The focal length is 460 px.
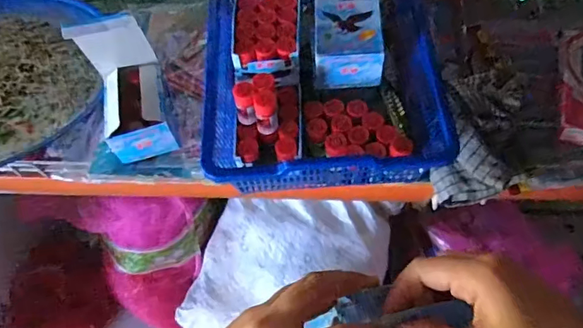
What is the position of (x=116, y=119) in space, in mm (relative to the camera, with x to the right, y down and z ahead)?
(-207, -53, 547)

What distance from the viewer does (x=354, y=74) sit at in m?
0.536

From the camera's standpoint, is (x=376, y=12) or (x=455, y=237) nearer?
(x=376, y=12)

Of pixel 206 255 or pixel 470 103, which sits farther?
pixel 206 255

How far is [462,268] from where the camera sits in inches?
10.40

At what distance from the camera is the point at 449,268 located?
10.56 inches

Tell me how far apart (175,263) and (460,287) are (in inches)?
33.07

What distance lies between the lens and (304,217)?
91.4cm

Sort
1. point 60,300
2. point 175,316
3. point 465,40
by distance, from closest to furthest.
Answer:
1. point 465,40
2. point 175,316
3. point 60,300

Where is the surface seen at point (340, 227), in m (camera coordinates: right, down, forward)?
(0.097, 0.127, 0.919)

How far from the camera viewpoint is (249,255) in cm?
94.0

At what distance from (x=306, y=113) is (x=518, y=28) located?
36.4 centimetres

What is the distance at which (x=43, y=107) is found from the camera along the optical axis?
2.144 feet

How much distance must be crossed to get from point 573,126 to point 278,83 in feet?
1.116

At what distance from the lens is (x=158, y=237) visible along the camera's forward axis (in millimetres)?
933

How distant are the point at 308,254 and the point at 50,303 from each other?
2.308ft

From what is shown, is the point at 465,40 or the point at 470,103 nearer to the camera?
the point at 470,103

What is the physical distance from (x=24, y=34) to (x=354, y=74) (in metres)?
0.547

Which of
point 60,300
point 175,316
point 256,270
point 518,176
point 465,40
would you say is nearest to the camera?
point 518,176

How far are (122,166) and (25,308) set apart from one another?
752 millimetres

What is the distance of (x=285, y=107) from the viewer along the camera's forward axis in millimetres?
540

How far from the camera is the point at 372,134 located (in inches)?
20.68

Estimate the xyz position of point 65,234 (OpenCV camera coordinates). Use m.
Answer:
(-0.572, 0.179, 1.158)
